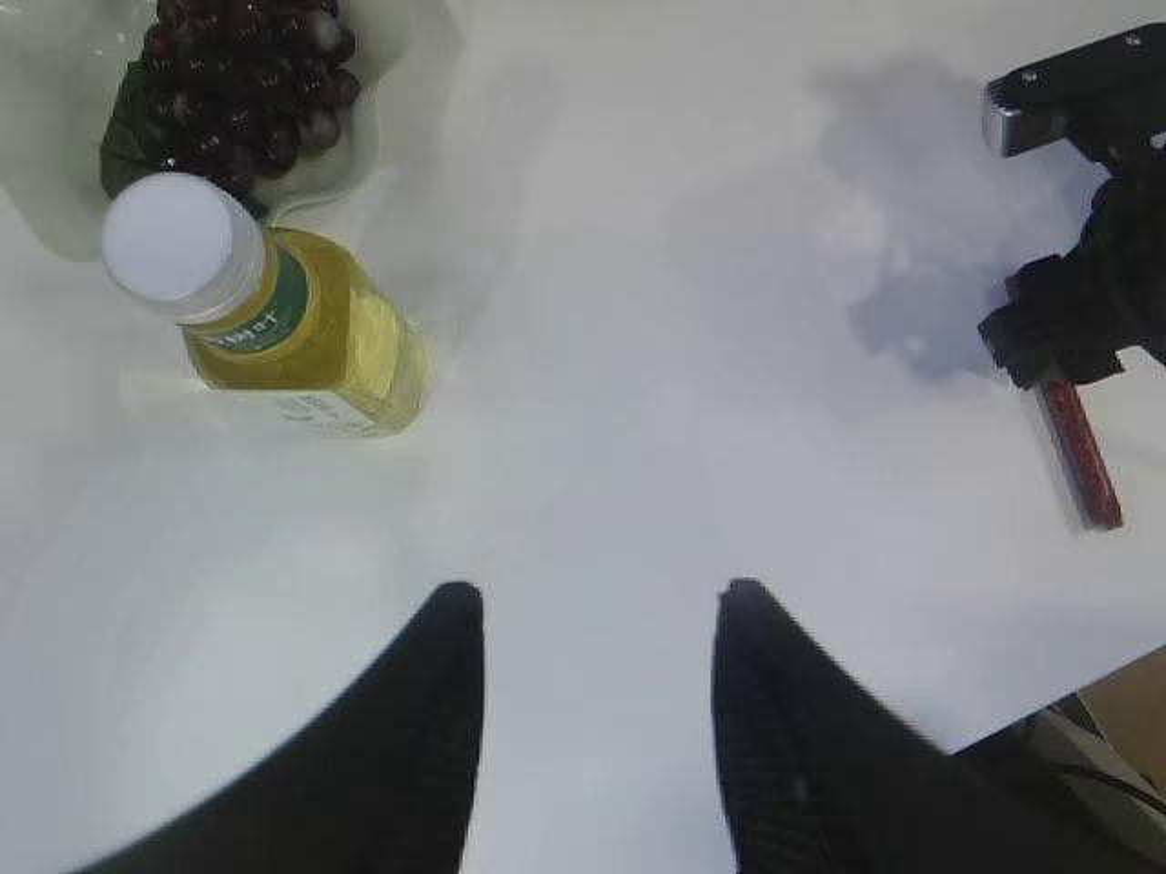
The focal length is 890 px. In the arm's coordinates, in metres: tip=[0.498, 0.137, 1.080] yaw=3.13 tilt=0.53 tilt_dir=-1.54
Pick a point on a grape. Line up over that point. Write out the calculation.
Grape: pixel (243, 81)
Spot straight below the gripper: (606, 578)
Gap right in the image ≈ -0.164 m
Gap up in the image ≈ 0.221 m
Image right, in the arm's axes = (cos(yaw), sin(yaw)) = (cos(3.13), sin(3.13)) = (-1.000, 0.012)
Image up, in the arm's axes = (-sin(yaw), cos(yaw)) = (-0.012, -1.000)
Move = gap right × image right + gap up × image up = -0.164 × (-1.000, 0.012) + 0.221 × (-0.012, -1.000) = (0.161, -0.223) m
Target = tip + move = (0.498, 0.137) + (0.161, -0.223) = (0.659, -0.086) m
Distance to move = √(0.161² + (-0.223)²) = 0.275 m
Lined up before the move (within 0.02 m)? 0.275 ≥ 0.02, so no
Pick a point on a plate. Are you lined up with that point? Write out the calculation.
Plate: pixel (339, 161)
Spot straight below the gripper: (606, 578)
Gap right in the image ≈ -0.133 m
Gap up in the image ≈ 0.204 m
Image right, in the arm's axes = (cos(yaw), sin(yaw)) = (cos(3.13), sin(3.13)) = (-1.000, 0.012)
Image up, in the arm's axes = (-sin(yaw), cos(yaw)) = (-0.012, -1.000)
Move = gap right × image right + gap up × image up = -0.133 × (-1.000, 0.012) + 0.204 × (-0.012, -1.000) = (0.131, -0.206) m
Target = tip + move = (0.498, 0.137) + (0.131, -0.206) = (0.629, -0.069) m
Distance to move = √(0.131² + (-0.206)²) = 0.244 m
Lined up (within 0.02 m)? 0.244 ≥ 0.02, so no
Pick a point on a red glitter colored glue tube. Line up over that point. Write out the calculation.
Red glitter colored glue tube: pixel (1073, 450)
Spot straight below the gripper: (606, 578)
Gap right in the image ≈ 0.223 m
Gap up in the image ≈ 0.063 m
Image right, in the arm's axes = (cos(yaw), sin(yaw)) = (cos(3.13), sin(3.13)) = (-1.000, 0.012)
Image up, in the arm's axes = (-sin(yaw), cos(yaw)) = (-0.012, -1.000)
Move = gap right × image right + gap up × image up = 0.223 × (-1.000, 0.012) + 0.063 × (-0.012, -1.000) = (-0.224, -0.060) m
Target = tip + move = (0.498, 0.137) + (-0.224, -0.060) = (0.274, 0.077) m
Distance to move = √((-0.224)² + (-0.060)²) = 0.232 m
Lined up before the move (within 0.02 m)? 0.232 ≥ 0.02, so no
